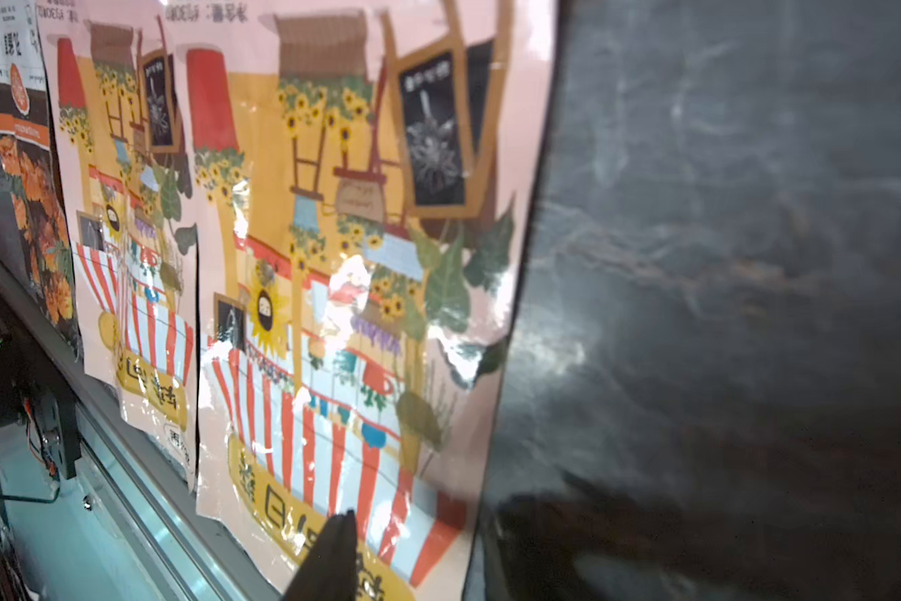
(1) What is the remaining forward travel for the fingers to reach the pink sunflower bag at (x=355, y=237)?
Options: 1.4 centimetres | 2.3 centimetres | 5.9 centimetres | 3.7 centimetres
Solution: 3.7 centimetres
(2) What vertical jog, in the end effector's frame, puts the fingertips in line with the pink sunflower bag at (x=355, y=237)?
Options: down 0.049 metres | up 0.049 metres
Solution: up 0.049 metres
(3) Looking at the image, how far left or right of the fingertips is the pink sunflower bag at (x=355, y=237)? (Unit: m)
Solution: Left 0.014 metres
